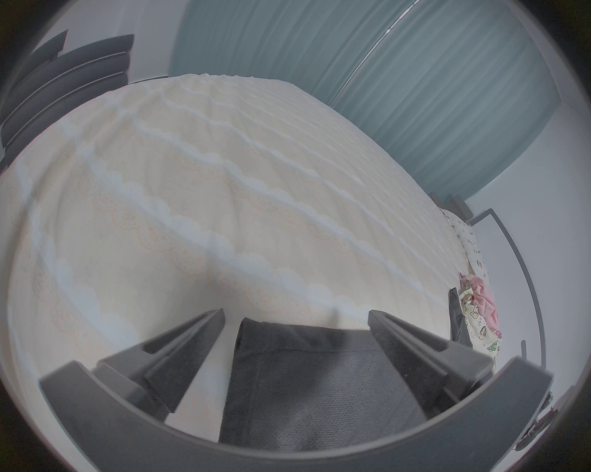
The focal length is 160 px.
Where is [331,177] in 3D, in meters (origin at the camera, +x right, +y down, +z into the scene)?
(0.057, -0.091, 0.237)

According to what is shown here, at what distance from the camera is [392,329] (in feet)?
0.21

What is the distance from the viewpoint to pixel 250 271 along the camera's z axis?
0.10m

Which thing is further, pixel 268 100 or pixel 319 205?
pixel 268 100

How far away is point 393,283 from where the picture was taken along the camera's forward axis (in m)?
0.18

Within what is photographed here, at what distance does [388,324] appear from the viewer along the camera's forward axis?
0.07m

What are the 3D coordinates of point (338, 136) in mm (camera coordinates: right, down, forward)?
(132, -298, 424)

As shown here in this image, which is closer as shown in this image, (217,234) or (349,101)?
(217,234)

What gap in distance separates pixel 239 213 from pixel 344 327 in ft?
0.42

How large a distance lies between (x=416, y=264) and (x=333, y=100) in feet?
4.32

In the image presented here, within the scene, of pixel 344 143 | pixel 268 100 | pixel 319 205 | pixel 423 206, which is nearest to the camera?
pixel 319 205

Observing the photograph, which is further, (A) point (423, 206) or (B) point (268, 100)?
(A) point (423, 206)

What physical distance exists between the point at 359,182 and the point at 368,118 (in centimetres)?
119.6

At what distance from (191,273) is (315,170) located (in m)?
0.20

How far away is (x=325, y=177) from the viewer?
0.744ft

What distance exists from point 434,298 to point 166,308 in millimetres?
379

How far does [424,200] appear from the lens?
0.75m

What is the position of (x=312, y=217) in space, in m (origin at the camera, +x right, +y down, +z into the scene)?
(0.018, -0.019, 0.164)

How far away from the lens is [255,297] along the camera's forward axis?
0.322 feet

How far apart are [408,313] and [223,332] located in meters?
0.21

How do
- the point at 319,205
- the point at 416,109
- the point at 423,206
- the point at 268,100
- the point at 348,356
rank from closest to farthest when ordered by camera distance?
1. the point at 348,356
2. the point at 319,205
3. the point at 268,100
4. the point at 423,206
5. the point at 416,109

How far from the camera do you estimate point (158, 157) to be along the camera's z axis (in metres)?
0.11

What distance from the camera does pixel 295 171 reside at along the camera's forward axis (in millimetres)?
195
